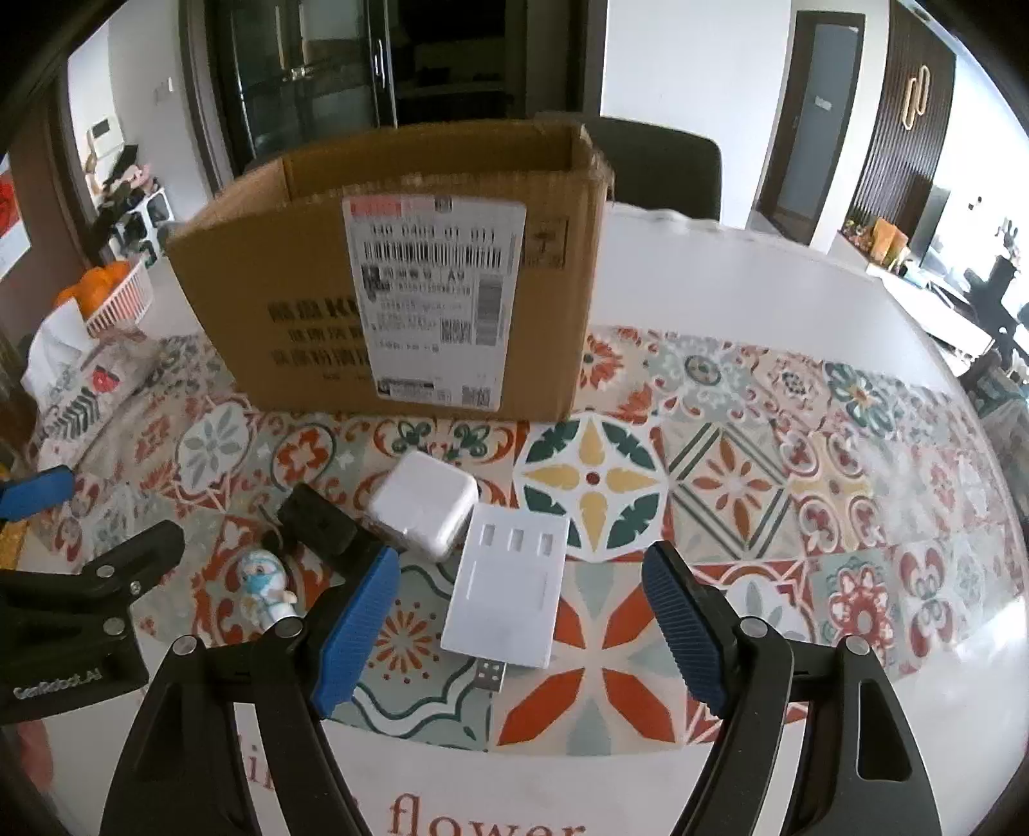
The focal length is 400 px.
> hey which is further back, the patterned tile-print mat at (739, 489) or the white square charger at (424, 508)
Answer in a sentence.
My answer is the patterned tile-print mat.
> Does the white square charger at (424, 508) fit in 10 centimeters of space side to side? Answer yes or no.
Yes.
